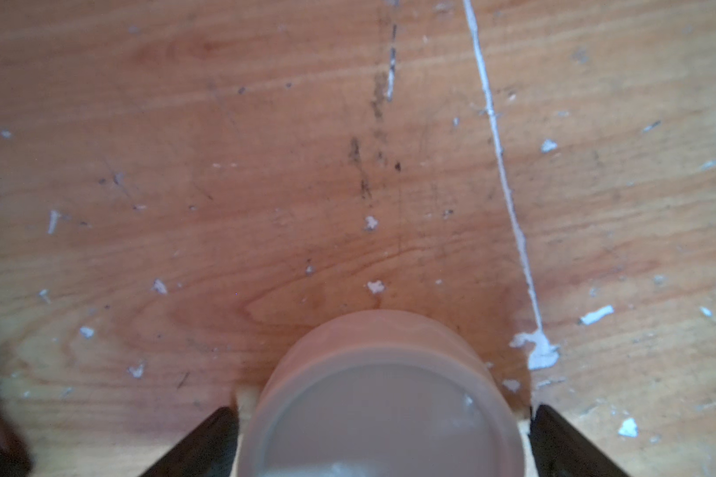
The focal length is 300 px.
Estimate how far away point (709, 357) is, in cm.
9.8
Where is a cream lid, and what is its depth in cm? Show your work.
Location: (380, 437)
Endpoints: (251, 417), (513, 417)
Apparent span = 513 − 251 = 262 px
Real span ≈ 6.8 cm
Depth = focal length × real span / apparent span = 300 × 6.8 / 262 = 7.8 cm
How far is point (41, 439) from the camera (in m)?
0.10
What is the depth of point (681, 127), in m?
0.08
